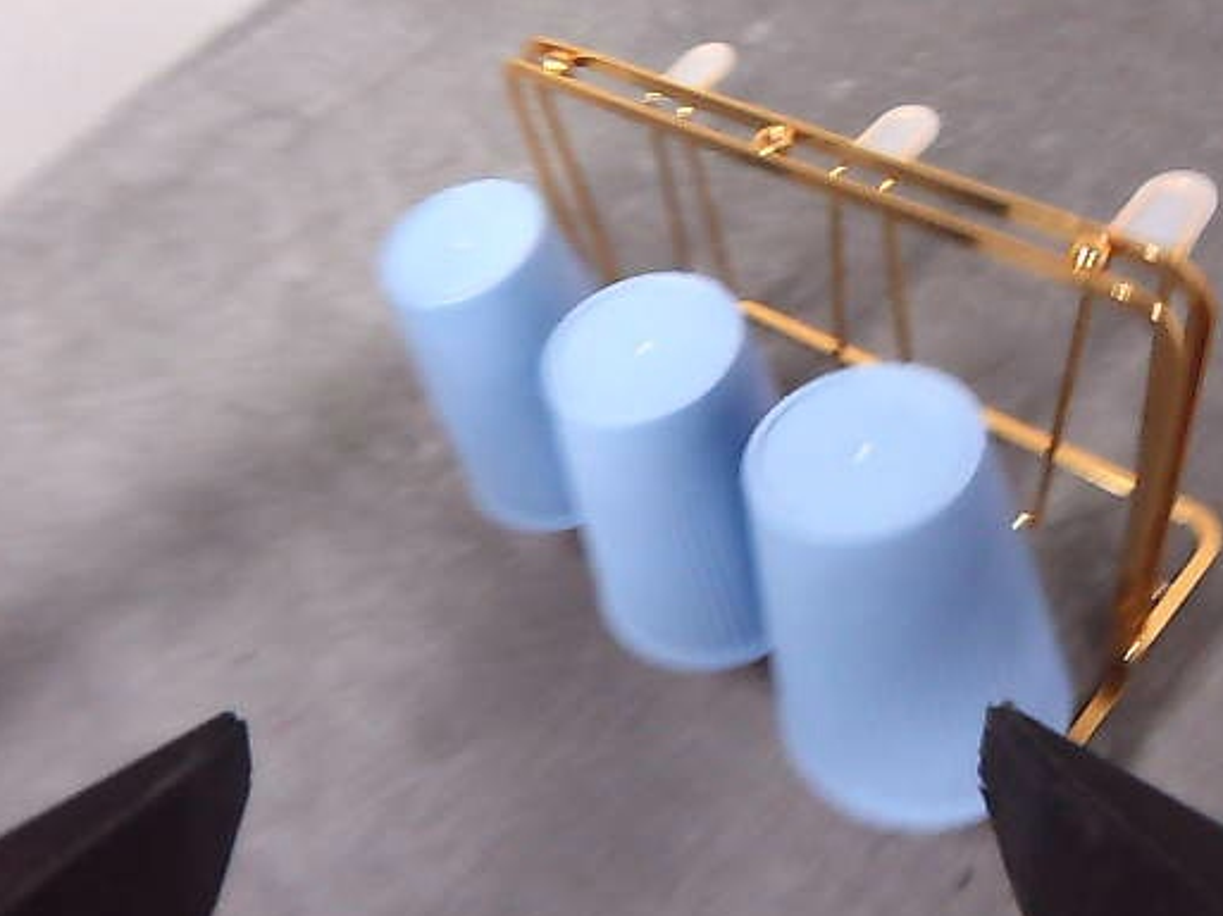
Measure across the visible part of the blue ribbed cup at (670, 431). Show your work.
Physical span ~ 12.6 cm
Edges: (632, 278), (729, 666)
Span in pixels = sqrt((729 - 632)**2 + (666 - 278)**2) = 400 px
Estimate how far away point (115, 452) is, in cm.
56.6
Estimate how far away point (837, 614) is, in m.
0.256
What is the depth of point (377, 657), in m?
0.441
